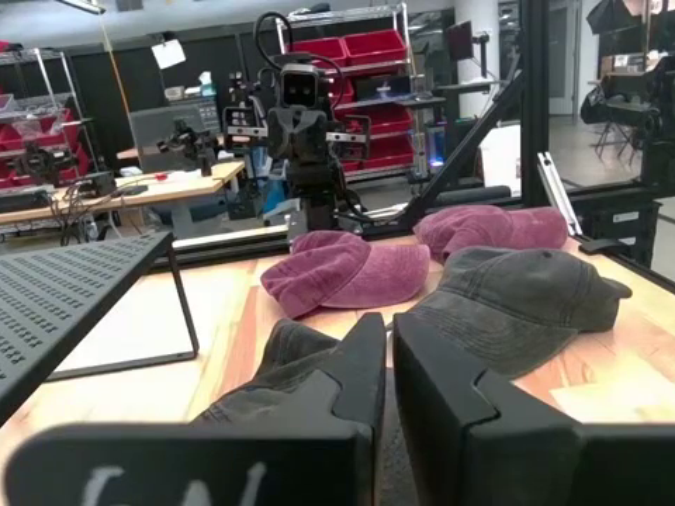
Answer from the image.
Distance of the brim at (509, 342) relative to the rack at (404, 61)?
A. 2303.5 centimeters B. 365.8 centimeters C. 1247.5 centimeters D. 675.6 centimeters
B. 365.8 centimeters

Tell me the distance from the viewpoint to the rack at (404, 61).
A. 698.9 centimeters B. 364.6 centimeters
B. 364.6 centimeters

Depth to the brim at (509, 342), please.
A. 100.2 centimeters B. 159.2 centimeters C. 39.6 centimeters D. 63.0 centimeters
C. 39.6 centimeters

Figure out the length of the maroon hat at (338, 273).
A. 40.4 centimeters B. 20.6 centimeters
B. 20.6 centimeters

